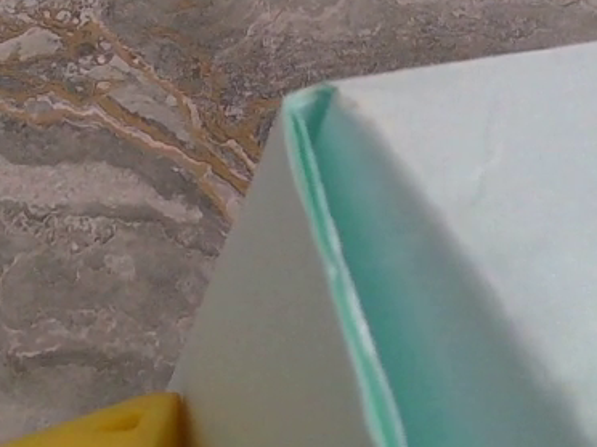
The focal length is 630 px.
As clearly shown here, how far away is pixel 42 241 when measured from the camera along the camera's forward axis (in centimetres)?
13.1

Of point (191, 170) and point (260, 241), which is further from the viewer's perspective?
point (191, 170)

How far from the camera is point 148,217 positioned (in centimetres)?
14.1

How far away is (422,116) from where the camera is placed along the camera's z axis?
2.67 inches

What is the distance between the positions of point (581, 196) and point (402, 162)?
1.9cm

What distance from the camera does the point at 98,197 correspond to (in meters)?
0.138

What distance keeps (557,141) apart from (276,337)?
37mm

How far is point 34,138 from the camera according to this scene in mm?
138

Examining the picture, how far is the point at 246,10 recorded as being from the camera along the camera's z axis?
0.169 metres

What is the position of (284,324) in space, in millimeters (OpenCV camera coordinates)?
(-1, 10, 66)

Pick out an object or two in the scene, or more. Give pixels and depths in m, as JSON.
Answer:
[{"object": "upright box wall", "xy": [272, 415], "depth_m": 0.069}]

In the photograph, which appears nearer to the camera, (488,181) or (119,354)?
(488,181)

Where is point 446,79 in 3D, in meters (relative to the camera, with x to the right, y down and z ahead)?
(0.017, -0.016, 0.071)

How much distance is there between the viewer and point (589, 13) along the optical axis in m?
0.218

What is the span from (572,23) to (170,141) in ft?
0.481

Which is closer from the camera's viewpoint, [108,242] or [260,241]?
[260,241]

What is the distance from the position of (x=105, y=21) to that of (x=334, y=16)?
65 millimetres

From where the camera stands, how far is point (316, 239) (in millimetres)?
61
